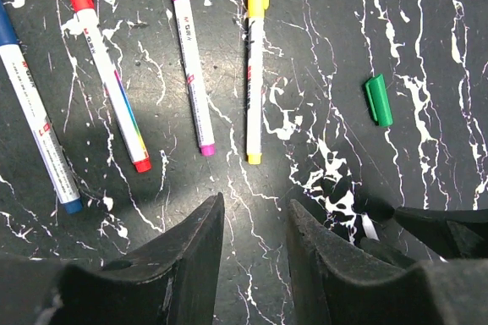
If the hand keeps moving straight where it points, how far until the fingertips are level with the blue-capped pen @ (x=10, y=41)?
~8.3 centimetres
Check the distance from my fingertips to the green cap.
~16.7 centimetres
gap between jaw tips and the purple-capped pen @ (x=194, y=83)?
~10.3 centimetres
please estimate depth for the yellow-capped pen @ (x=254, y=62)
~22.5 centimetres
Does the blue-capped pen @ (x=10, y=41) appear on the right-hand side relative to the gripper? (Y/N)
N
